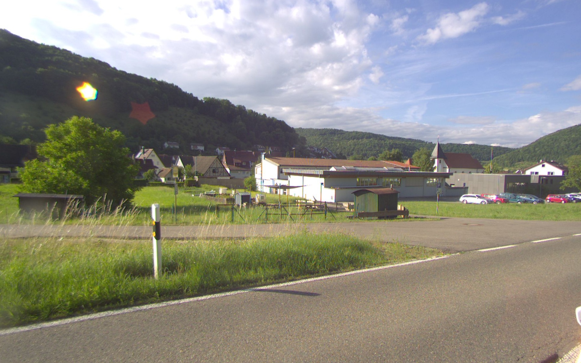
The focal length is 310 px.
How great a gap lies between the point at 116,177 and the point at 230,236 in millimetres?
23160

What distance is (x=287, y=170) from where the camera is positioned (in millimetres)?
63262

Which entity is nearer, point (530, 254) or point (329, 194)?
point (530, 254)

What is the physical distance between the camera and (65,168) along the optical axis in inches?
1181

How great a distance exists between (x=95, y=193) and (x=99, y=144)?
4.50 metres

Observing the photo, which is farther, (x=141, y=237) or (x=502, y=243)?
(x=141, y=237)

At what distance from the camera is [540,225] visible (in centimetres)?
1275

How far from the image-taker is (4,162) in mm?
67237

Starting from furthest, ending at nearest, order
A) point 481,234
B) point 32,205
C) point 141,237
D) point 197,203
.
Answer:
point 197,203 → point 32,205 → point 141,237 → point 481,234

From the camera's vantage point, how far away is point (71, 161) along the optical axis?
1091 inches

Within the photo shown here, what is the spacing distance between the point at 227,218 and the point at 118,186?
776 inches

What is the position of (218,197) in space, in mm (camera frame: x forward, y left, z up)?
(41542, 9555, -2022)

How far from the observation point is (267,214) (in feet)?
63.9

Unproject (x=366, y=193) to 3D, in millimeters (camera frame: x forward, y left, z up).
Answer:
(20554, -4942, -754)

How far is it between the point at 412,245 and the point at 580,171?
1631 inches

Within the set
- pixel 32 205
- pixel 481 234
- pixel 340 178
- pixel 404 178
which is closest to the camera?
pixel 481 234

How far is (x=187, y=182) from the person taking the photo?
79240 millimetres

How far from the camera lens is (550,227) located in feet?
38.2

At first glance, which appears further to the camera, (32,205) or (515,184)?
(515,184)

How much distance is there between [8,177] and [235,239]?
7829 cm

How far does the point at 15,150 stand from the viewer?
7148 cm

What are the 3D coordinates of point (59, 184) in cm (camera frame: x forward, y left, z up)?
(2635, 1952, -24)

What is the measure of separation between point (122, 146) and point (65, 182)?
5874mm
